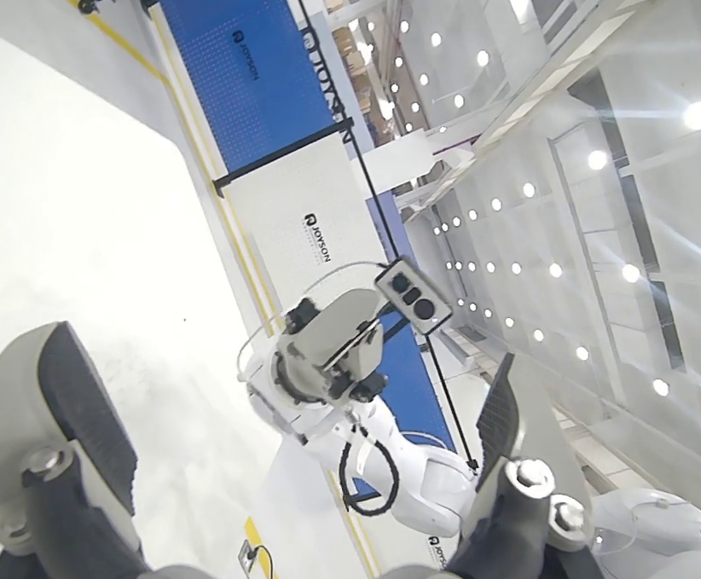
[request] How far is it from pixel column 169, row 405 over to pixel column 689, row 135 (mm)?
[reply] 5265 mm or so.
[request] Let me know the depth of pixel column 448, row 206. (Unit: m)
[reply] Looks like 7.573 m.
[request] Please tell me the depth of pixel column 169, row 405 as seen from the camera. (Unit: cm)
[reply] 41.8 cm or so.
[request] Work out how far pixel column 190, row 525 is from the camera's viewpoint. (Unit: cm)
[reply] I'd estimate 37.3 cm.
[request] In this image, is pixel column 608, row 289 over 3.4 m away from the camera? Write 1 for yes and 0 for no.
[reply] 1
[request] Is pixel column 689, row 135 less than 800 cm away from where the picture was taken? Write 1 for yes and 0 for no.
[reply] 1
